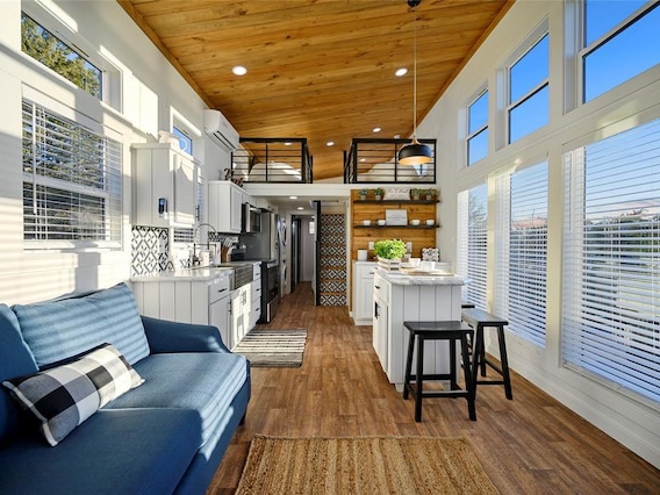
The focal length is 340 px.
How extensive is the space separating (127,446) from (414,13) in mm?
4212

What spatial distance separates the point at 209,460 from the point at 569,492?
69.9 inches

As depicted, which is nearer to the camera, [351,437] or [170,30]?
[351,437]

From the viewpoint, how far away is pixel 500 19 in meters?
3.65

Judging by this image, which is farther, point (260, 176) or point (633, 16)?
point (260, 176)

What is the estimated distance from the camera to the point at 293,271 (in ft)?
31.6

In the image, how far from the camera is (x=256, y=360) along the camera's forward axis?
3537 millimetres

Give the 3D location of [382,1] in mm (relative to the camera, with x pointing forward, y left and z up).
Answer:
(3231, -507, 2359)

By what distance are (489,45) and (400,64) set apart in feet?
3.61

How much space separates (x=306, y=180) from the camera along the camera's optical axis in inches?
236

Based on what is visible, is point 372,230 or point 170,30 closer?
point 170,30

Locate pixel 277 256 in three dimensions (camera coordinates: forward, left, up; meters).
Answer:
(6.95, 1.09, -0.18)

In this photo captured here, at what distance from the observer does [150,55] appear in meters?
3.17

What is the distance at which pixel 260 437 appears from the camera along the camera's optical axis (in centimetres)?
212

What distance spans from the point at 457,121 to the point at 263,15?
3105 mm

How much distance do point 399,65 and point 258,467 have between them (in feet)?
15.5

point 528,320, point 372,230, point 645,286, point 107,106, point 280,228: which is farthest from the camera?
point 280,228

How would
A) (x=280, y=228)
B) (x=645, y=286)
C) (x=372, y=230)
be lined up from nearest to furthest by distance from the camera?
(x=645, y=286) < (x=372, y=230) < (x=280, y=228)

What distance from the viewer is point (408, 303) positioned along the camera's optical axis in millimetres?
2834

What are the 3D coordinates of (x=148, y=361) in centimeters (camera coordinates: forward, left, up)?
(202, 110, -69)

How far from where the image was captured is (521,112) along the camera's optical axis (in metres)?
3.48

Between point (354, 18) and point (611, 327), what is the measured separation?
348cm

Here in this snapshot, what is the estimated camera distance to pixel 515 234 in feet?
11.3
